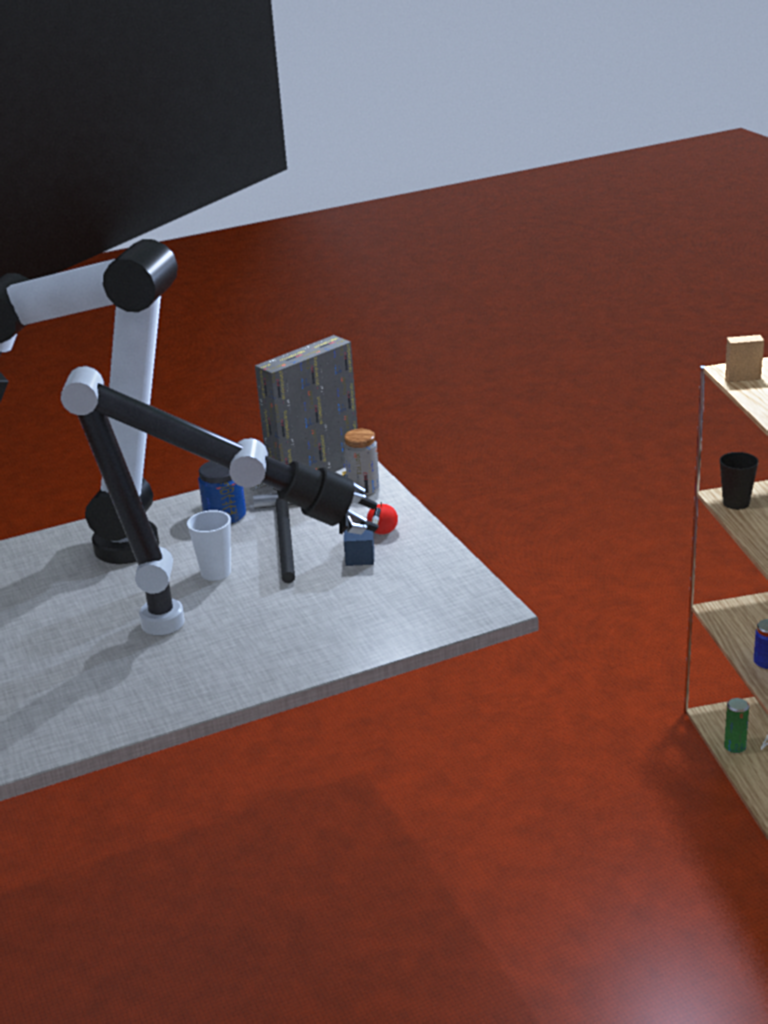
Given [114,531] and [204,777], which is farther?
[204,777]

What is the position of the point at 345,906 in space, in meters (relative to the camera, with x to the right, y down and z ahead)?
(-0.084, 0.866, 3.157)

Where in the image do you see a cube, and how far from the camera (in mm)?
(359, 548), 2629 mm

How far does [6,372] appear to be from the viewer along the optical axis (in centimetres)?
589.9

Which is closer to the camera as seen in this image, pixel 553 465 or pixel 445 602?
pixel 445 602

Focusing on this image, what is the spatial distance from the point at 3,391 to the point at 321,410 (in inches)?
24.54

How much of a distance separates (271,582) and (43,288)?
2.153ft

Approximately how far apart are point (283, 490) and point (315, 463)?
0.598m

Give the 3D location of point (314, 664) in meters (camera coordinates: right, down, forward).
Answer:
(-0.115, 0.252, 2.381)

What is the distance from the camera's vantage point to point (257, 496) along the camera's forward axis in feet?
9.343

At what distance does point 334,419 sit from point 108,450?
2.282 ft

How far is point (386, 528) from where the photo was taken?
2712 millimetres

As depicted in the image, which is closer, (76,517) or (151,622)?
(151,622)

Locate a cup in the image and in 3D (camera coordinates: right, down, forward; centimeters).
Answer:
(212,543), at (-30.8, 5.7, 258.3)

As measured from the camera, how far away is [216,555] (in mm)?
2600

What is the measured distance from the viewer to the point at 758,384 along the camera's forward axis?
310.9cm

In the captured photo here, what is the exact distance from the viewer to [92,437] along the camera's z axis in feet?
7.582

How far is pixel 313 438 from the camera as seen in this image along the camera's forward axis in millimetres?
2901

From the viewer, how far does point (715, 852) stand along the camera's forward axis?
3.232 m
